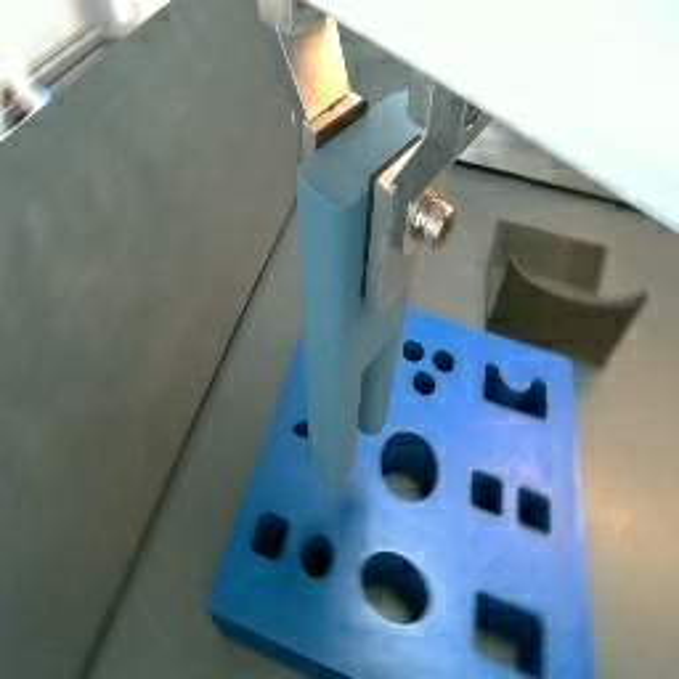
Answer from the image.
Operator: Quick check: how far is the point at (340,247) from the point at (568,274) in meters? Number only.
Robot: 0.429
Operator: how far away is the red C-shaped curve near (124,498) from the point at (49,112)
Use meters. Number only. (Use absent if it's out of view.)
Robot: absent
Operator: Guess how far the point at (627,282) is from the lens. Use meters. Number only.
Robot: 0.476
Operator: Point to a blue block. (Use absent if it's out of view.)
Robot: (425,505)
